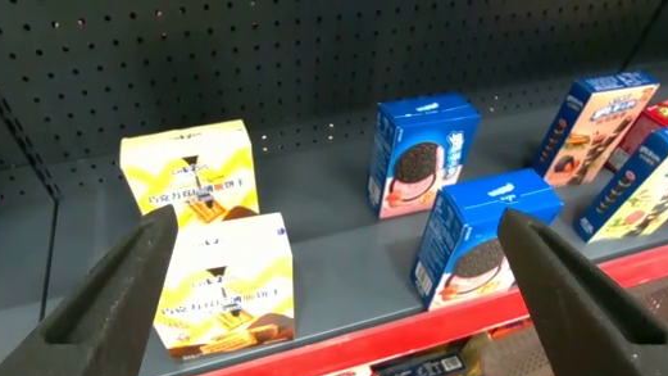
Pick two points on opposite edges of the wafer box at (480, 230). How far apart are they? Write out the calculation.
Physical size ≈ 16.5 cm
Endpoints: (430, 308), (519, 171)
Size in pixels = √((519 − 430)² + (308 − 171)²) = 163 px
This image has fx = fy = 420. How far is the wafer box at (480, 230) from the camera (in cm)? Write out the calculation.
Distance = focal length × physical size ÷ size in pixels = 420 × 16.5 ÷ 163 = 42.5 cm
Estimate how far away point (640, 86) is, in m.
0.485
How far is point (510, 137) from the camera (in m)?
0.686
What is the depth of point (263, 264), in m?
0.320
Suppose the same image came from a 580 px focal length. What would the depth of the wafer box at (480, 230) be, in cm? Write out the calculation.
Distance = focal length × physical size ÷ size in pixels = 580 × 16.5 ÷ 163 = 58.7 cm
